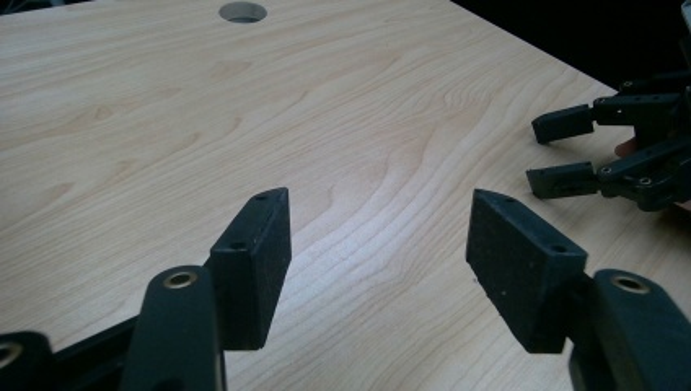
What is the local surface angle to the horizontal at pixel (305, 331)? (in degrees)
0 deg

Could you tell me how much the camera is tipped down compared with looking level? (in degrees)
51 deg

